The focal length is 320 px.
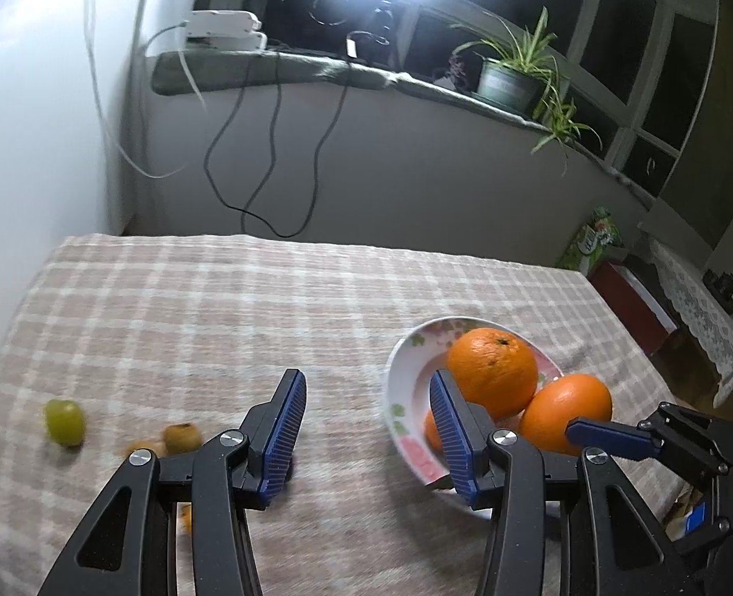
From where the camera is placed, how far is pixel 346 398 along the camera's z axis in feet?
0.752

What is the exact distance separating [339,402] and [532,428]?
0.450 ft

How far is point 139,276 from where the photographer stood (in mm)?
255

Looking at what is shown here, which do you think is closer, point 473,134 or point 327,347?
point 327,347

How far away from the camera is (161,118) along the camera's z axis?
0.418 meters

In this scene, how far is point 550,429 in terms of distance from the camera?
169mm

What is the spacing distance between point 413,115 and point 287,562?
0.648 m

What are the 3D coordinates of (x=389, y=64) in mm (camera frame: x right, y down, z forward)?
(48, -499, 554)

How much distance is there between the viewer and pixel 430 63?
1056mm

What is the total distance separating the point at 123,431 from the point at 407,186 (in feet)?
2.068

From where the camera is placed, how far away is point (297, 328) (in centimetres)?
26.6

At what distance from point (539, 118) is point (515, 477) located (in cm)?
71.2

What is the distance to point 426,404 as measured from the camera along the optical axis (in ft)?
0.736

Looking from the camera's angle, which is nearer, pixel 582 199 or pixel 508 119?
pixel 508 119

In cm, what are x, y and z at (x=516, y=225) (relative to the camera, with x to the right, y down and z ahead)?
(40.4, -19.4, 78.2)

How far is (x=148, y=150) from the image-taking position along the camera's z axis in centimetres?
45.4

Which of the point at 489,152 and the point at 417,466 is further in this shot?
the point at 489,152

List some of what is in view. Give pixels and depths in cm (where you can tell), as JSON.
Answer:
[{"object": "checked cloth", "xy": [218, 313], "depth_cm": 25.4}, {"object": "blurred green grape", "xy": [64, 421]}]
